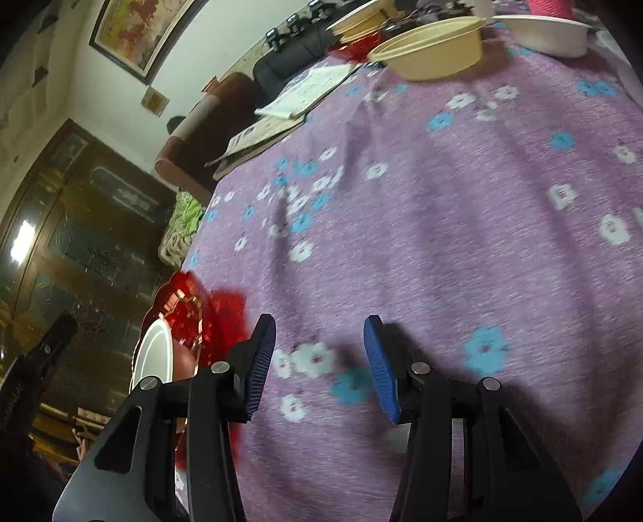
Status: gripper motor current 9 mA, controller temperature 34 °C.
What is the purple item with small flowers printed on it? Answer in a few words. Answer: A floral cloth
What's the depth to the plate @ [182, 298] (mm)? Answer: 235 millimeters
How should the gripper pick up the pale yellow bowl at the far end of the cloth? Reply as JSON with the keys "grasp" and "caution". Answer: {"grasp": "pinch the rim gently from the side", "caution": "keep it level and avoid knocking the nearby dishes"}
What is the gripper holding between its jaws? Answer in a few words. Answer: Nothing
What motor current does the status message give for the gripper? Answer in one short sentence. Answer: The gripper motor current is 9 mA.
